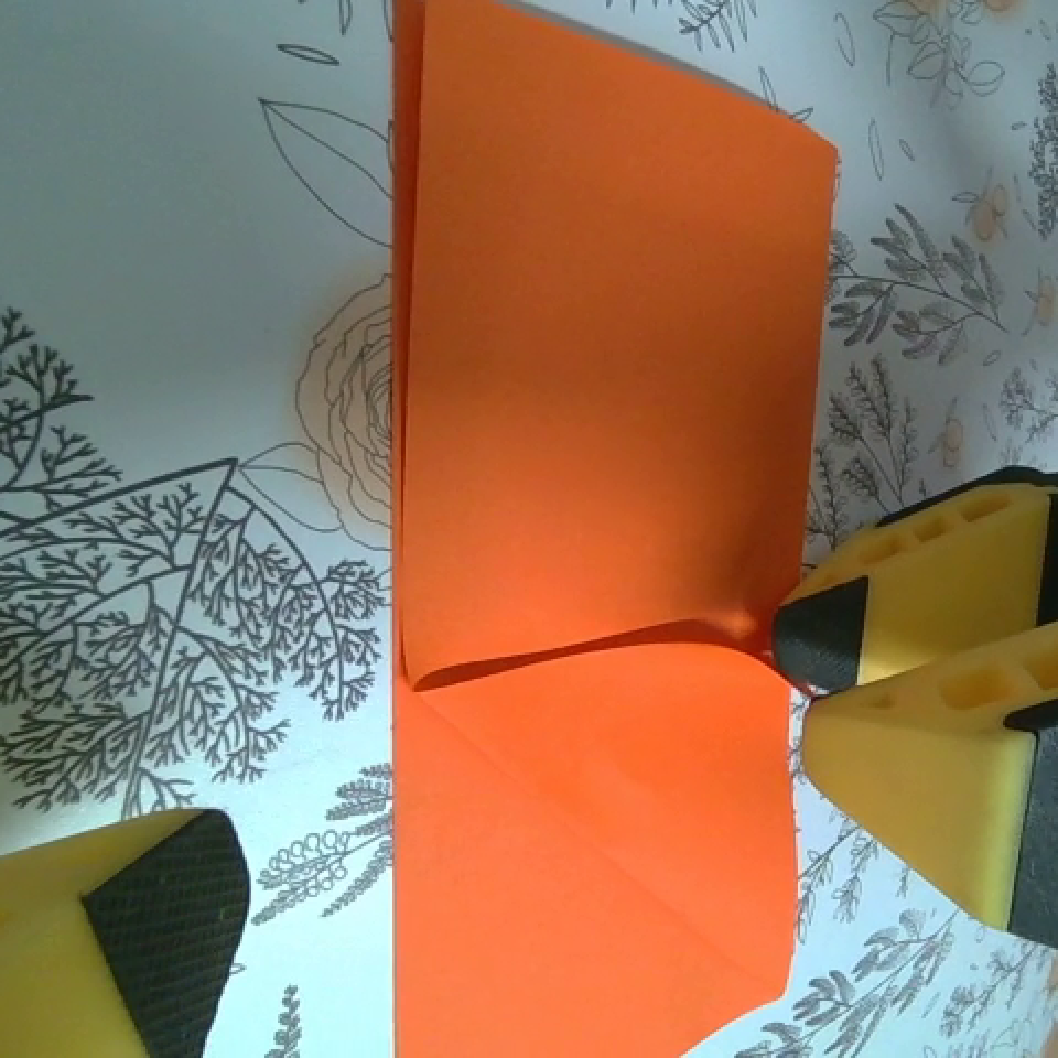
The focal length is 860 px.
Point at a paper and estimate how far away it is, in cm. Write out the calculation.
Location: (622, 221)
Opposite edges: (600, 639), (631, 53)
Span in the image = sqrt((631 - 600)**2 + (639 - 53)**2) = 587 px
Actual span ~ 10.2 cm
Distance from the camera = focal length * actual span / span in the image = 860 * 10.2 / 587 = 14.9 cm
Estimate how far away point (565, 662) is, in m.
0.15
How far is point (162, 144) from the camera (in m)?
0.10
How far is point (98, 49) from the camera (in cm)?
9.6
